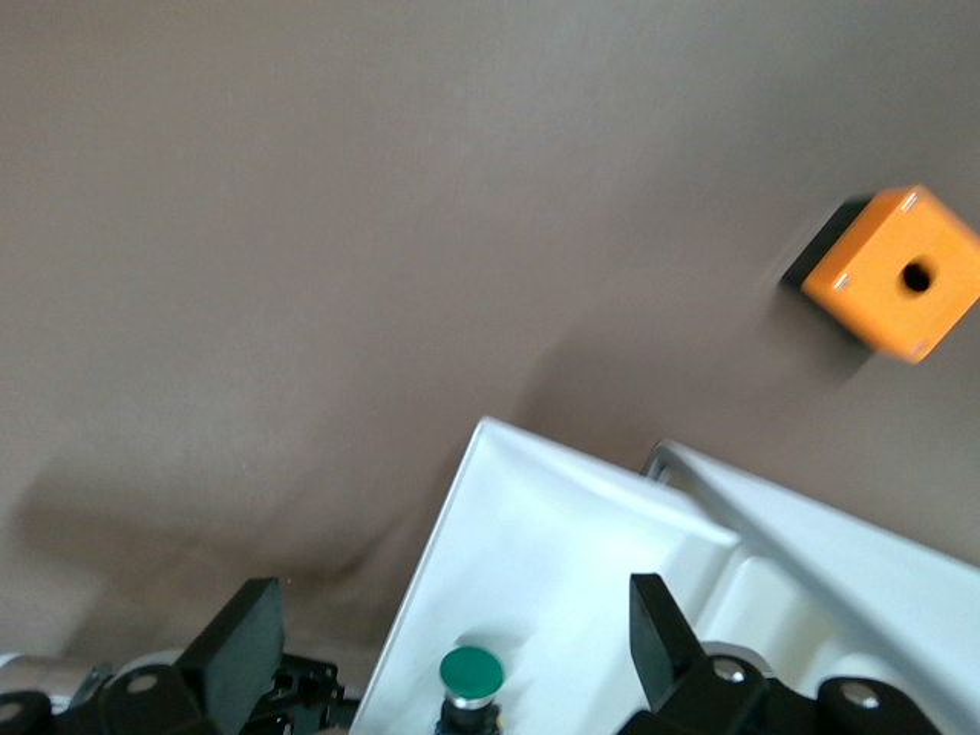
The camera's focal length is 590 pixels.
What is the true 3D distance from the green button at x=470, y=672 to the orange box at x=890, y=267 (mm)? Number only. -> 343
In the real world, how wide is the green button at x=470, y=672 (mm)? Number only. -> 37
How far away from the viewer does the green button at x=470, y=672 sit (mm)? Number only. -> 344
